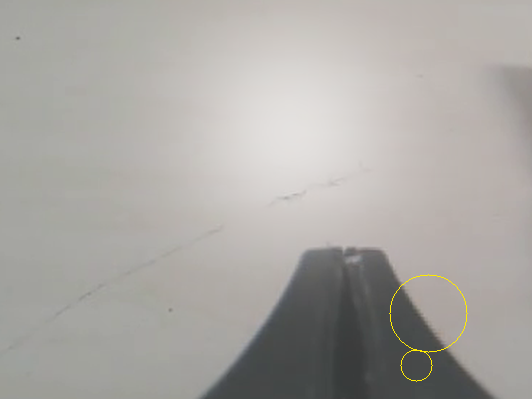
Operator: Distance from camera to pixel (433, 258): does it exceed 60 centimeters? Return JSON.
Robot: {"answer": false}
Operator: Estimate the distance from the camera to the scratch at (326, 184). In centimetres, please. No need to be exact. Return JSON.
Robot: {"answer_cm": 40}
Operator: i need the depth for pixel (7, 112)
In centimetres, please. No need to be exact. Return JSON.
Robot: {"answer_cm": 44}
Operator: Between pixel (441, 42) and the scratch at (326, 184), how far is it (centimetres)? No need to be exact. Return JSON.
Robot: {"answer_cm": 19}
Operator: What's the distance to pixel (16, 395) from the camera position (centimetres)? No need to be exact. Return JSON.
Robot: {"answer_cm": 31}
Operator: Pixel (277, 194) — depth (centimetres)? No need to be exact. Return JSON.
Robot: {"answer_cm": 39}
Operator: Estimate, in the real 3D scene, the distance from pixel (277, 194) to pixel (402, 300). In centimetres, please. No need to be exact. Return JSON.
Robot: {"answer_cm": 29}
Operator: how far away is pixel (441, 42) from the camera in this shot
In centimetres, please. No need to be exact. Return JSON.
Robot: {"answer_cm": 51}
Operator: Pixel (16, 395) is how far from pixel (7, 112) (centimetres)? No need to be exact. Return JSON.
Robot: {"answer_cm": 20}
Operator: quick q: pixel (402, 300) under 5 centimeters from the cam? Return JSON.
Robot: {"answer": false}
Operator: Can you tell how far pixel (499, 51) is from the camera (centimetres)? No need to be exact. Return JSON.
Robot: {"answer_cm": 50}
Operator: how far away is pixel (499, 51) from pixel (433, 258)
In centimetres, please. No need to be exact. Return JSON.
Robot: {"answer_cm": 22}
